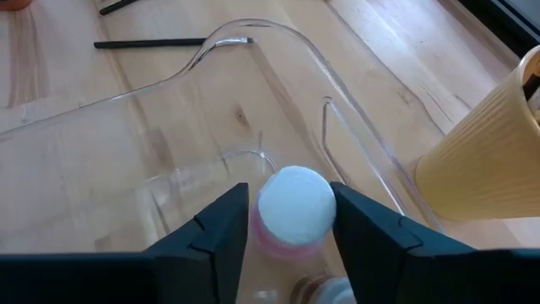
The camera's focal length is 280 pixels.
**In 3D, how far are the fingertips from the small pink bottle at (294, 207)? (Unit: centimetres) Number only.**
2.6

